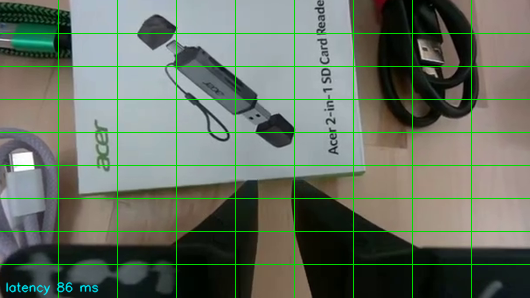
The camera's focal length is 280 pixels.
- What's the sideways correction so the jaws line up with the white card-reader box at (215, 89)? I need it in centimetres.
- left: 2.3 centimeters
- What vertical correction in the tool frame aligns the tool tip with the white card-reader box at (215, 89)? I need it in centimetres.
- up: 3.8 centimeters
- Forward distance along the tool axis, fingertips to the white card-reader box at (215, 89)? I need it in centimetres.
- 0.8 centimeters
